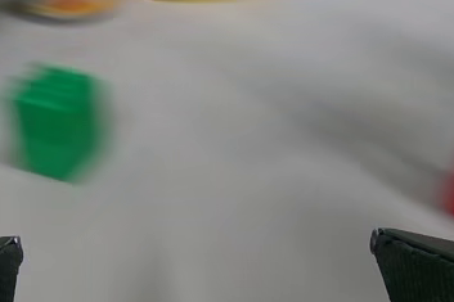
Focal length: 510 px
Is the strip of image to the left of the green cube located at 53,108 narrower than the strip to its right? yes
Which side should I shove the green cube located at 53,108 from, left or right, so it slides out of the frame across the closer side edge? right
